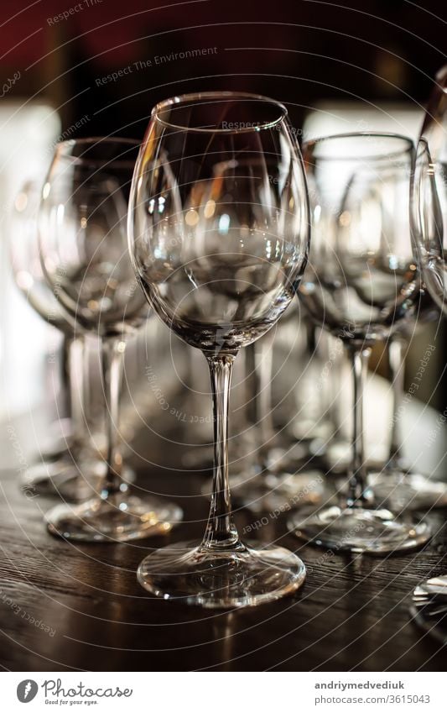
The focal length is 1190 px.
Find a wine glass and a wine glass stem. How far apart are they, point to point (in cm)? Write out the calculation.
Wine glass: at (220, 294), depth ≈ 49.9 cm
Wine glass stem: at (220, 484), depth ≈ 52.0 cm
Offset across the image ≈ 8.2 cm
Depth offset = 52.0 − 49.9 = 2.1 cm
Distance = √(offset across the image² + depth offset²) = √(8.2² + 2.1²) = 8.5 cm
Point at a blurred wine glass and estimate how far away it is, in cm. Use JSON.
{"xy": [361, 304], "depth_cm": 59.3}
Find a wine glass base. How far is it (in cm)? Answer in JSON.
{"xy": [220, 574], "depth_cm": 50.1}
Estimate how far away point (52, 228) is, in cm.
64.5
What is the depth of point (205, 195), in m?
0.490
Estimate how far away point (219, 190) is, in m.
0.493
